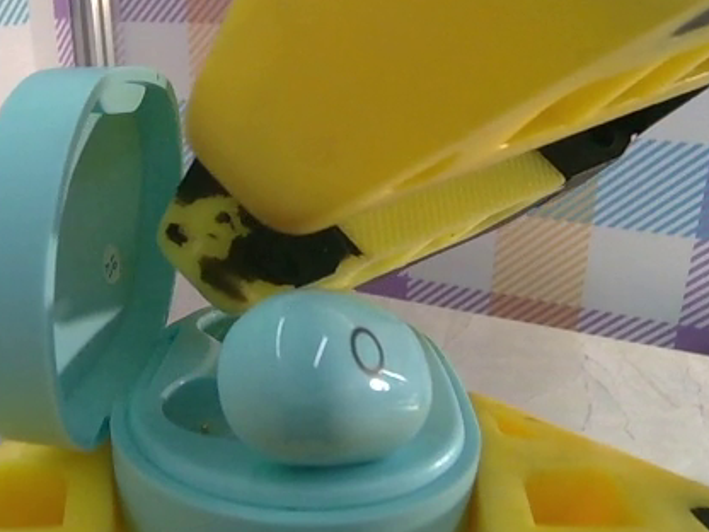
Please state how far the pale blue earbud at (328, 377) has to travel left/right, up/down and forward/back, in directions relative to the camera, to get to the teal charging case at (287, 502).
Left: 0.1 inches, down: 0.4 inches, back: 0.0 inches.
Given a 0.33 inches finger opening, is the pale blue earbud at (328, 377) too wide? True or false?
True.
